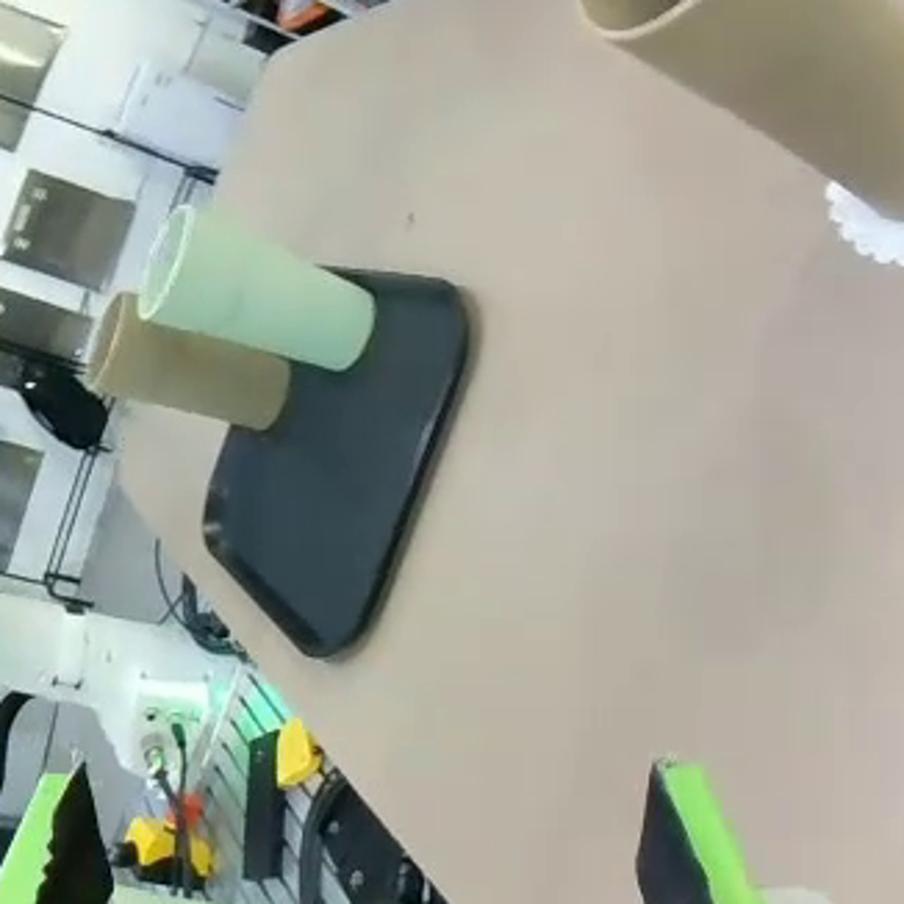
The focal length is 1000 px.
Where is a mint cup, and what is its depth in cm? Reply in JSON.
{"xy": [231, 284], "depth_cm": 66.2}
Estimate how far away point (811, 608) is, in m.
0.357
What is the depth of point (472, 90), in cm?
69.7
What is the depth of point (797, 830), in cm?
33.4
